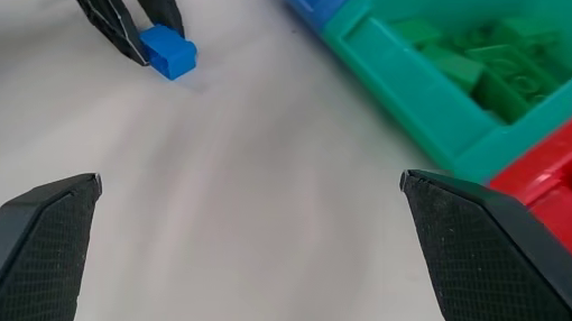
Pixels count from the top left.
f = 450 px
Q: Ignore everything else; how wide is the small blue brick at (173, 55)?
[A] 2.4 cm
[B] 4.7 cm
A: A
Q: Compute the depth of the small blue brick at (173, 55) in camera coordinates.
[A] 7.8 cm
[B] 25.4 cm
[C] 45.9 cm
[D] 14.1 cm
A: B
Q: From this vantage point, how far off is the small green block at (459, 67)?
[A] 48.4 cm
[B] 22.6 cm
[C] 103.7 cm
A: B
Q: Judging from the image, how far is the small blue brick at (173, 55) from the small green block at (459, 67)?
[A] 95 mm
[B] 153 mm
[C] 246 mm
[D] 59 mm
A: B
